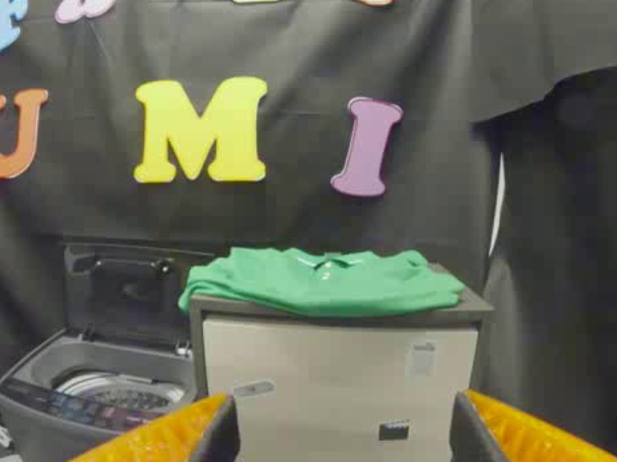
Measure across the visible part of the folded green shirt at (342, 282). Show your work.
True size ≈ 37.9 cm
Edges: (187, 280), (465, 285)
Size in pixels = √((465 − 187)² + (285 − 280)²) = 278 px
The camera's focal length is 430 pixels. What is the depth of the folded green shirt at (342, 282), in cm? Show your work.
Depth = focal length × true size ÷ size in pixels = 430 × 37.9 ÷ 278 = 58.6 cm
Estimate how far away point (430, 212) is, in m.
1.140
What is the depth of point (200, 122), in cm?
107.0
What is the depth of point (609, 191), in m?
0.686
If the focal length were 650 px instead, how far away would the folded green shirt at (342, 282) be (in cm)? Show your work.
Depth = focal length × true size ÷ size in pixels = 650 × 37.9 ÷ 278 = 88.6 cm
